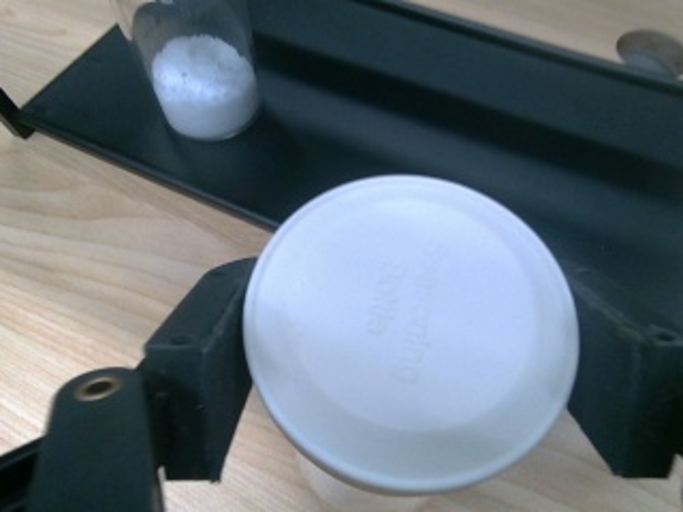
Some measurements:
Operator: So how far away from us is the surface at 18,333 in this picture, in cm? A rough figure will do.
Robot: It's 22 centimeters away.
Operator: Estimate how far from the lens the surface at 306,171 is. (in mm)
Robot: Roughly 254 millimeters.
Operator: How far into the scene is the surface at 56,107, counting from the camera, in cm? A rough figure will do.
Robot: Roughly 28 centimeters.
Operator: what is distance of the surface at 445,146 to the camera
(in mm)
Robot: It's roughly 263 millimeters from the lens.
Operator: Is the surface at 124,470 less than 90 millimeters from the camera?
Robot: yes
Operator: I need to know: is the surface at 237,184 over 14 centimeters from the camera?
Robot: yes
